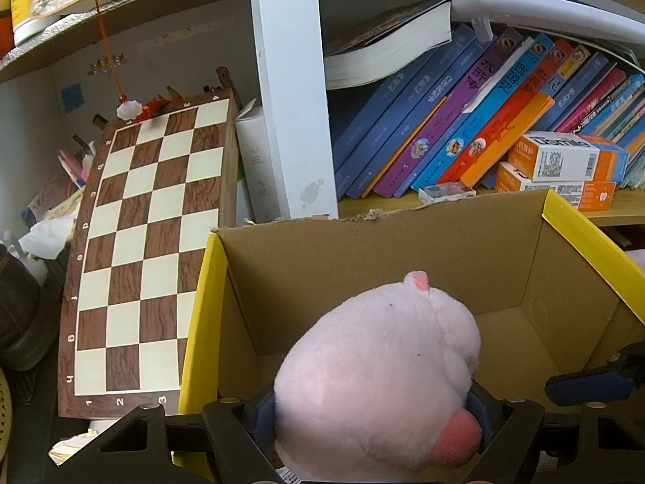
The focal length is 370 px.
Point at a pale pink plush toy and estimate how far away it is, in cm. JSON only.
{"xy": [371, 389], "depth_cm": 10.5}
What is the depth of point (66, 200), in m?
0.34
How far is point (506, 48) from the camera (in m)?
0.30
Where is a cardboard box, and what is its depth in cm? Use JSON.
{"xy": [585, 196], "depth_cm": 36.0}
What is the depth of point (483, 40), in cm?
26.7
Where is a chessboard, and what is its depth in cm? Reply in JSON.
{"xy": [163, 176], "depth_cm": 25.2}
